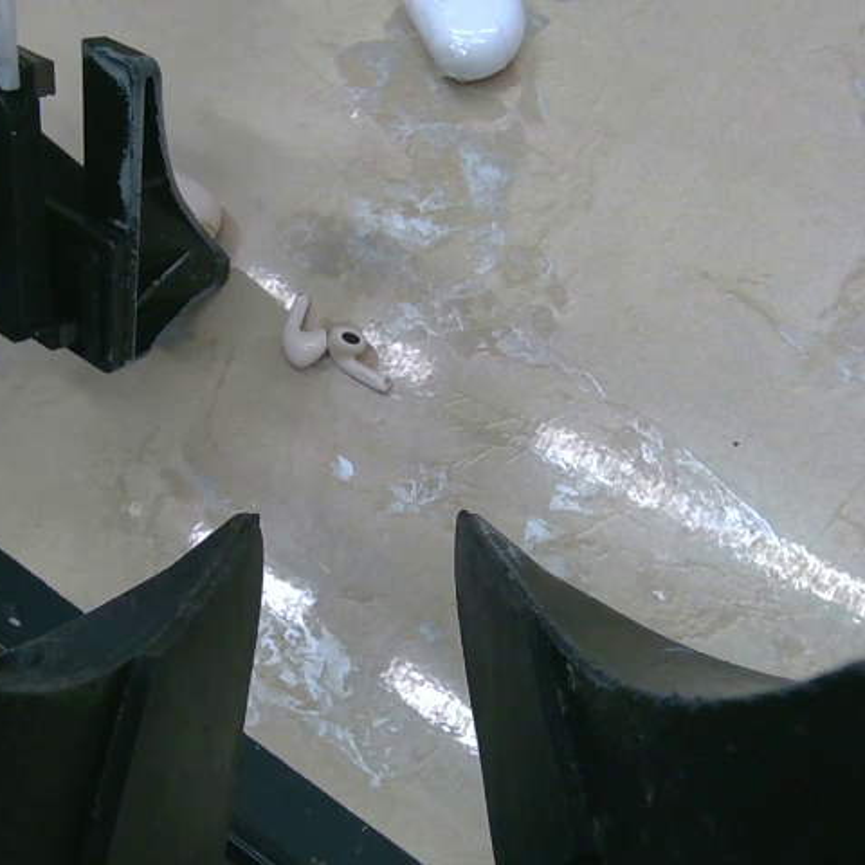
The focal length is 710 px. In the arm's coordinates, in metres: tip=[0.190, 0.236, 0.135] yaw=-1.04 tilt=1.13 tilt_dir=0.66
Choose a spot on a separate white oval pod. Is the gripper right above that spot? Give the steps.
Separate white oval pod: pixel (474, 36)
Spot straight below the gripper: (443, 564)
Gap right in the picture ≈ 0.022 m
Gap up in the picture ≈ 0.202 m
Picture right, in the arm's axes = (cos(yaw), sin(yaw)) = (cos(-1.04), sin(-1.04)) = (0.506, -0.862)
Picture up, in the arm's axes = (-sin(yaw), cos(yaw)) = (0.862, 0.506)
Move = gap right × picture right + gap up × picture up = 0.022 × (0.506, -0.862) + 0.202 × (0.862, 0.506) = (0.185, 0.083) m
Goal = tip + move = (0.190, 0.236) + (0.185, 0.083) = (0.375, 0.319) m
Distance to move = √(0.185² + 0.083²) = 0.203 m
Lined up (within 0.02 m)? 0.203 ≥ 0.02, so no
